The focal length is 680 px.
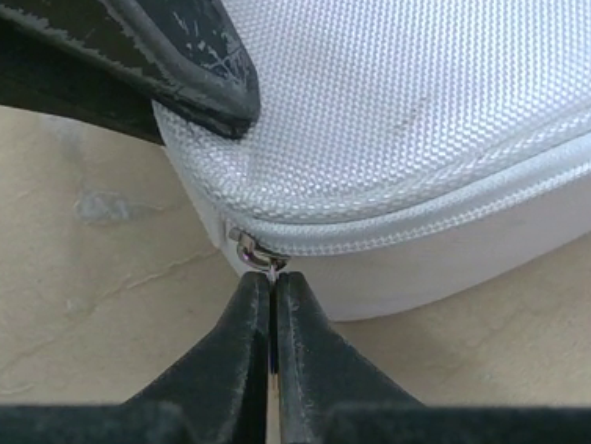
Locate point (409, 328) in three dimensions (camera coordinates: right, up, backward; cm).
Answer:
(3.5, -3.3, -21.3)

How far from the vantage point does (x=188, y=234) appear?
22.1 cm

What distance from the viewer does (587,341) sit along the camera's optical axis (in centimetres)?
21.4

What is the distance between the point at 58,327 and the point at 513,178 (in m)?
0.144

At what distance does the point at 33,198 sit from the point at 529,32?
6.35 inches

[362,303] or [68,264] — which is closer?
[362,303]

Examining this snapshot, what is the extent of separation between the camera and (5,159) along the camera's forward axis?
228 mm

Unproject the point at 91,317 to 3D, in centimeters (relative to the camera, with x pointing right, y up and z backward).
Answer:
(-6.3, -3.0, -21.0)

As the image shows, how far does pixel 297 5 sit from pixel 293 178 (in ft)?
0.138

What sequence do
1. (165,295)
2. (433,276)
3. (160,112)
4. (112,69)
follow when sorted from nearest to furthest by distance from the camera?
(112,69), (160,112), (433,276), (165,295)

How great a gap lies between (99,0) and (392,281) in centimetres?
10.3

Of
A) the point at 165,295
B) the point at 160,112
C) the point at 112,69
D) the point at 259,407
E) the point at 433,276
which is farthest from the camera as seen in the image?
the point at 165,295

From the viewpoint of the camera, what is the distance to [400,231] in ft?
0.433

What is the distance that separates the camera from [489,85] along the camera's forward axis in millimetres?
137

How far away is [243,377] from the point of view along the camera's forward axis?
0.288 ft

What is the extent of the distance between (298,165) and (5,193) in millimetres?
133

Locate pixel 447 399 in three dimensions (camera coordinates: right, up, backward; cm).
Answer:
(4.6, -5.3, -20.6)

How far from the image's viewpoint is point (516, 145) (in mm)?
132

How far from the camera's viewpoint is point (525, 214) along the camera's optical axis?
0.155 meters

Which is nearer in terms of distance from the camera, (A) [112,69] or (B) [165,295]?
(A) [112,69]

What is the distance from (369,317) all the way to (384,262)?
46mm

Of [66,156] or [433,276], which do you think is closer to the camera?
[433,276]

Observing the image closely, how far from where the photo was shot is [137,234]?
22.1 centimetres
